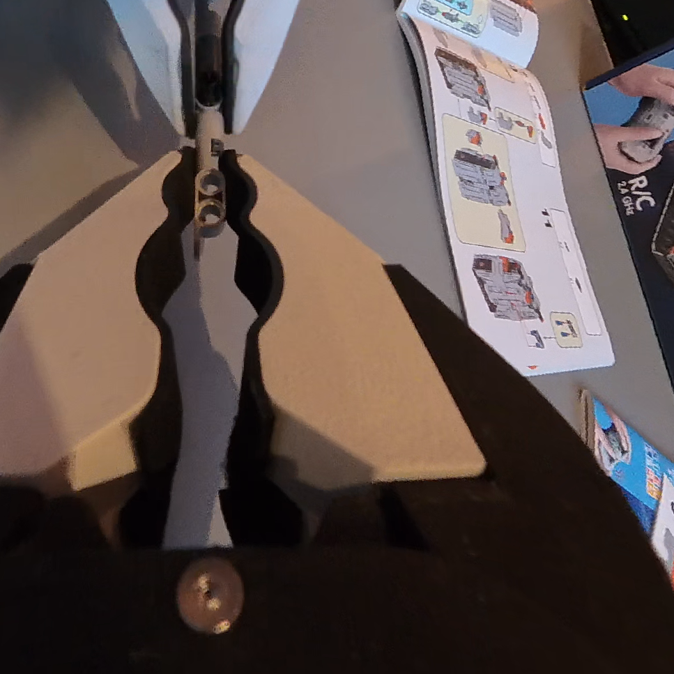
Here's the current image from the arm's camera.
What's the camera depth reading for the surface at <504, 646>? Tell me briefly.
Estimated at 0.058m.
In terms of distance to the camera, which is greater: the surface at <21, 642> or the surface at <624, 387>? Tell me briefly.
The surface at <624, 387> sits farther back.
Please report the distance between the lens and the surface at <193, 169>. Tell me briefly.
The camera is 0.121m from the surface at <193, 169>.
